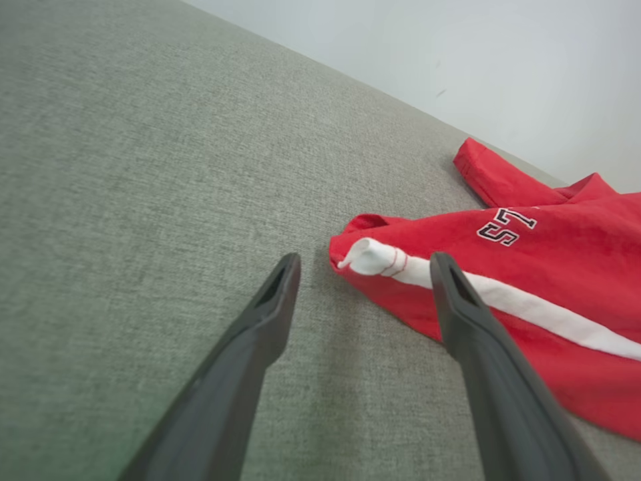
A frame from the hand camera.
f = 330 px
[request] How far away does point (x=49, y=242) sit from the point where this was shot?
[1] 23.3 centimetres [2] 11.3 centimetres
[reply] [2] 11.3 centimetres
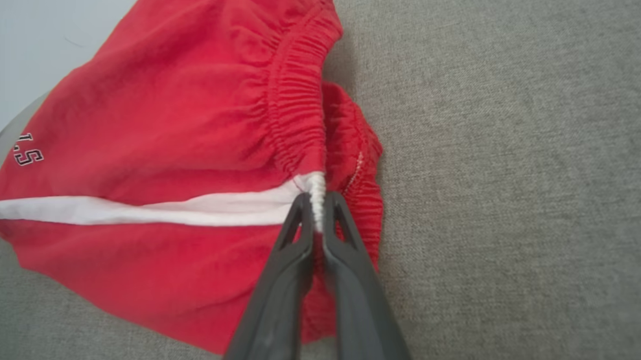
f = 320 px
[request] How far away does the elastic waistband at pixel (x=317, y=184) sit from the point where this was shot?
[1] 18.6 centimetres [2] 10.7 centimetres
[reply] [2] 10.7 centimetres
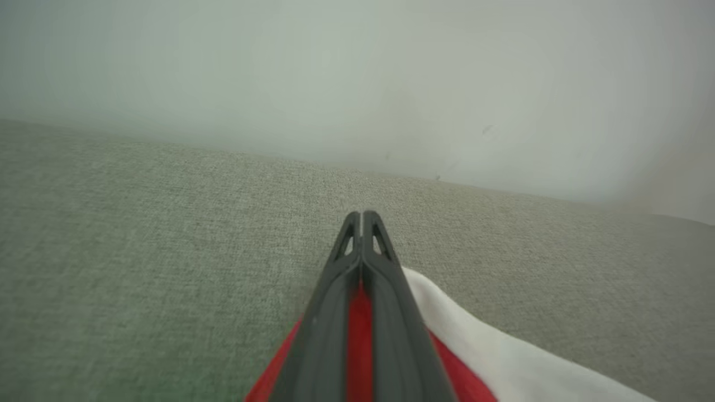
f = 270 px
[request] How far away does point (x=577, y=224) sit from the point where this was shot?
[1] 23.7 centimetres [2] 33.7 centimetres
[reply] [1] 23.7 centimetres
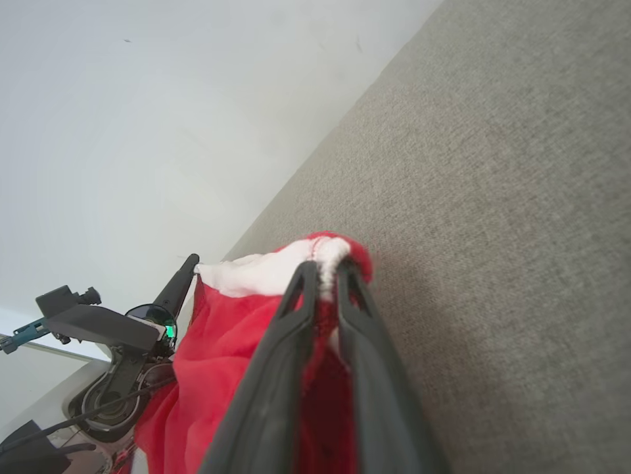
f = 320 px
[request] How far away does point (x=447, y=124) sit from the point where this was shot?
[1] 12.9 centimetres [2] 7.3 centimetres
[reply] [1] 12.9 centimetres
